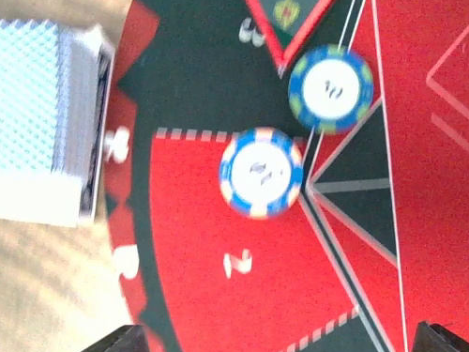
Can I get the width of the blue disc near 330,86?
Answer: Approximately 4.0 cm.
What's the depth of the blue disc near 330,86 in this frame?
Answer: Approximately 17.3 cm.
